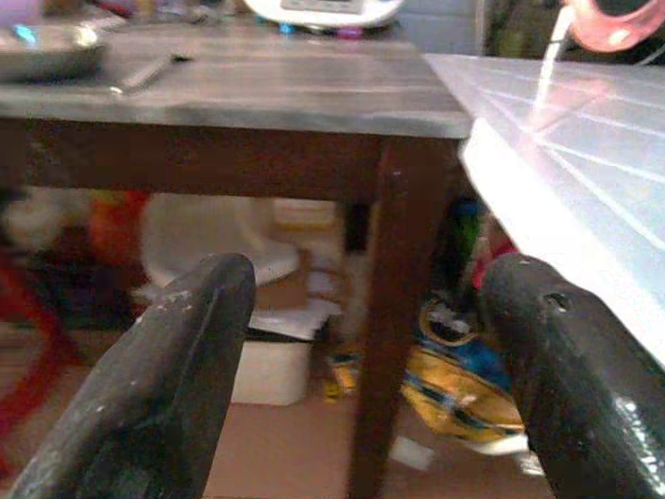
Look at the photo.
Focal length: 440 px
Find the depth of point (304, 411). About 89.5 cm from the camera.
Find the depth of point (523, 29). About 79.3 cm from the camera.
Find the depth of point (461, 103). About 38.3 cm from the camera.
Find the depth of point (131, 345). About 6.5 cm from the camera.
Find the depth of point (396, 241). About 42.2 cm from the camera.
